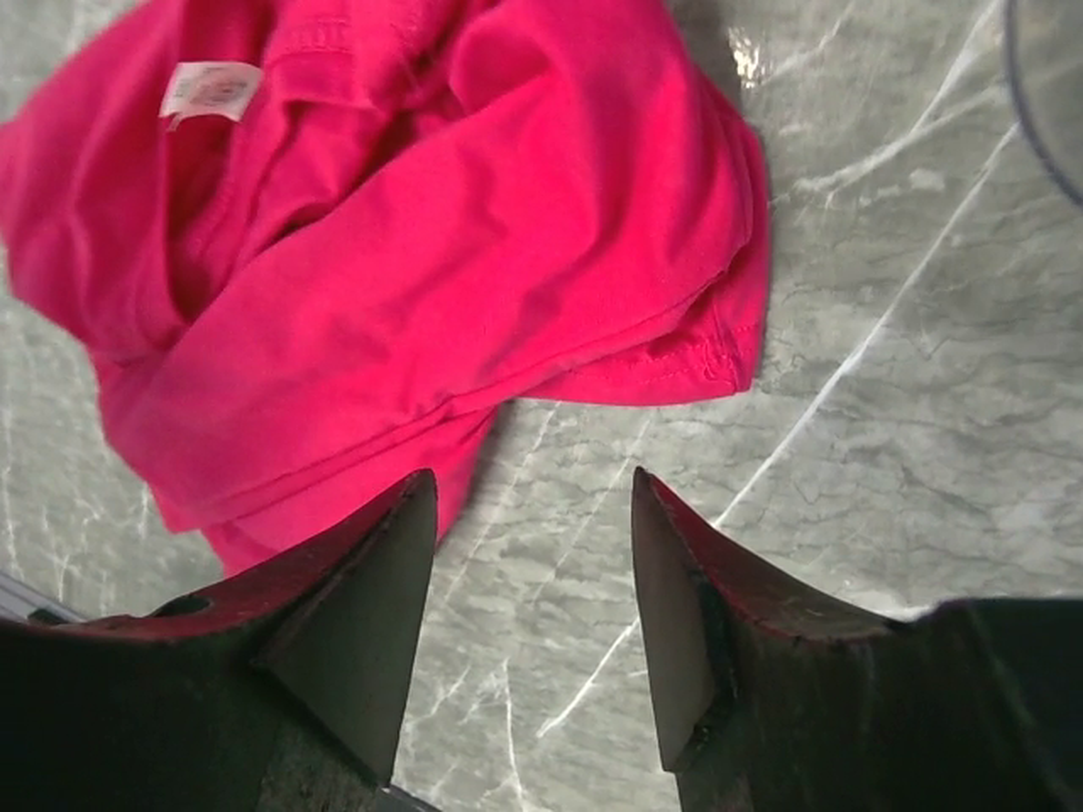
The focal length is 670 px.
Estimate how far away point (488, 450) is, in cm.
28.2
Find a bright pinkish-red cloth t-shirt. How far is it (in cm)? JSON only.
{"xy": [464, 207], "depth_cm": 21.3}
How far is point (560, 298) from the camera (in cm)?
21.8
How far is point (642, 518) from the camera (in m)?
0.127
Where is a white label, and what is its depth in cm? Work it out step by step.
Pixel: (205, 88)
Edges: (210, 63), (210, 114)
Size in the image = 114 - 63 = 51 px
True size: about 1.7 cm
Distance from the camera = focal length * true size / size in the image = 670 * 1.7 / 51 = 22.3 cm
